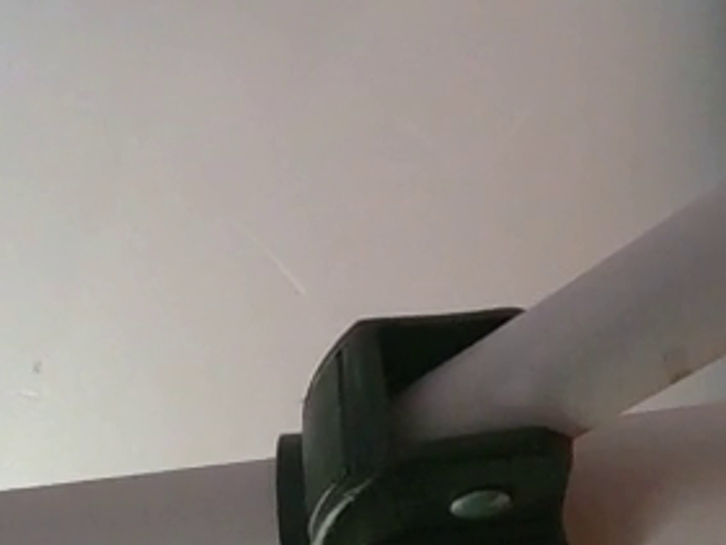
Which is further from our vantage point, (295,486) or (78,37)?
(78,37)

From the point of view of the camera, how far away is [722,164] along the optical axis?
66.9 cm

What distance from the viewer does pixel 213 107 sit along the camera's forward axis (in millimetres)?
677

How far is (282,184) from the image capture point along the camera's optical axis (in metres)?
0.67

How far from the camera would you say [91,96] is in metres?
0.68

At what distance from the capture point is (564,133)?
2.205 ft

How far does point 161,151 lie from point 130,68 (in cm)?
5.8

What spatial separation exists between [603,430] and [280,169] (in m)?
0.57

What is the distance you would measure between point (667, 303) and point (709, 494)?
0.04 metres

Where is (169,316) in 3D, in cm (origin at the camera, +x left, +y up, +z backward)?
(12.4, -2.9, -66.9)

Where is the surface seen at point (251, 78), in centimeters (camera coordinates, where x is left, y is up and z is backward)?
(7.2, 12.7, -67.8)

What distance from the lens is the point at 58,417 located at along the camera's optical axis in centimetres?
66.6

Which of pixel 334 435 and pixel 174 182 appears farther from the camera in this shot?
pixel 174 182

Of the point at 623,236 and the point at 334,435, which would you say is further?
the point at 623,236

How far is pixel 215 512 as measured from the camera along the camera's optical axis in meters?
0.12

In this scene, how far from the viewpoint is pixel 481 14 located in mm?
678

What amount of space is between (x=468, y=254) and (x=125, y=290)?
22.5 centimetres

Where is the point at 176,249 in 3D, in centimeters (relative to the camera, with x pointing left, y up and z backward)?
(12.0, 1.5, -67.2)

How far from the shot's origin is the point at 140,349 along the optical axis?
668mm

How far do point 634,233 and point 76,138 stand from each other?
1.223 ft
